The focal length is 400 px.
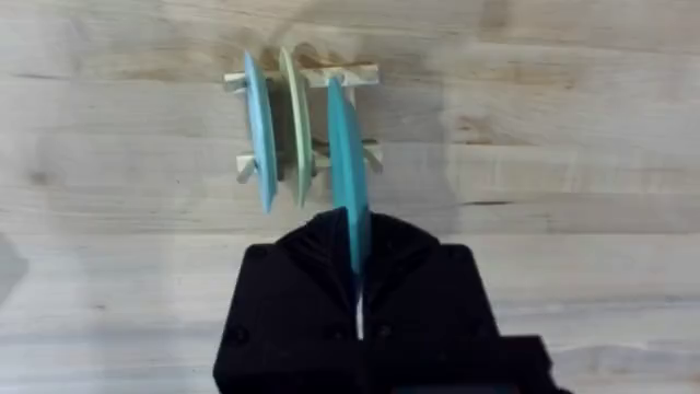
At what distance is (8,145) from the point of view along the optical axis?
331 mm

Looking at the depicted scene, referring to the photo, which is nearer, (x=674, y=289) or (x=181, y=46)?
(x=181, y=46)

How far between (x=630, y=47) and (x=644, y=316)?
305mm

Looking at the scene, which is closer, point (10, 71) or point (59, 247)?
point (10, 71)

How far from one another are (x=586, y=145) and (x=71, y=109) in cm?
46.6

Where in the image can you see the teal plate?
(345, 164)

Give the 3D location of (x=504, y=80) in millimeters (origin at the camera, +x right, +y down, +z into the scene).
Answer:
(137, -101, 365)

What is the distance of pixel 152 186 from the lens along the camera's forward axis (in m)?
0.355

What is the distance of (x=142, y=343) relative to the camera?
0.398m

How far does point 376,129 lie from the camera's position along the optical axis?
364 millimetres

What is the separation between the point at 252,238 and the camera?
0.379 meters

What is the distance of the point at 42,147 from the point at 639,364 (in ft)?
2.206

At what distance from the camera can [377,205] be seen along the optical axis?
15.15 inches

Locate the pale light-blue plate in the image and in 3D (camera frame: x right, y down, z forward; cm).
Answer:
(257, 130), at (-5.8, -3.6, 23.9)

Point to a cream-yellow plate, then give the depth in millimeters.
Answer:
[300,129], 244 millimeters

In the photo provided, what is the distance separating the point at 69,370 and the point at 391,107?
0.407 m

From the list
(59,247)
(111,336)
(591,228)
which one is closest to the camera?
(59,247)

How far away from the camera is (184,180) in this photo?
35.6 cm

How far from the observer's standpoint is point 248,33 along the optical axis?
0.329 meters

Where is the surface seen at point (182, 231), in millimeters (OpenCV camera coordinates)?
(-159, 37, 370)
